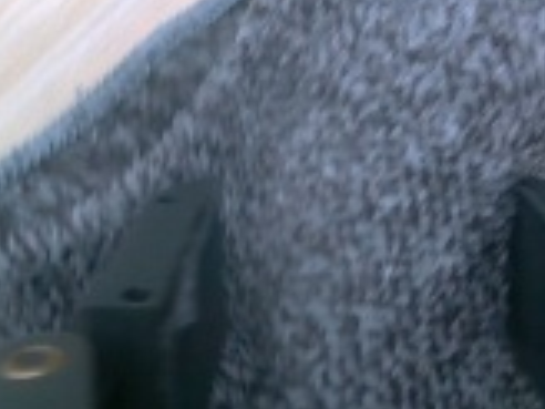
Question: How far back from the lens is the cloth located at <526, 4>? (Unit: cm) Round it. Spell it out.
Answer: Twelve centimetres.

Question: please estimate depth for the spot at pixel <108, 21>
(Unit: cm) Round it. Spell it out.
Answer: Fifteen centimetres.

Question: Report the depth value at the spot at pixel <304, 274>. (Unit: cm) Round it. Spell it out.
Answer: Ten centimetres.

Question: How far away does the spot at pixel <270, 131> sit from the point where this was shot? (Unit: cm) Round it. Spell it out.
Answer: Twelve centimetres.

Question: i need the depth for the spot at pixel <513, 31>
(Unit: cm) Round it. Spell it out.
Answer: Eleven centimetres.

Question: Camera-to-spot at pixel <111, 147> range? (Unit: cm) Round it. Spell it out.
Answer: Twelve centimetres.

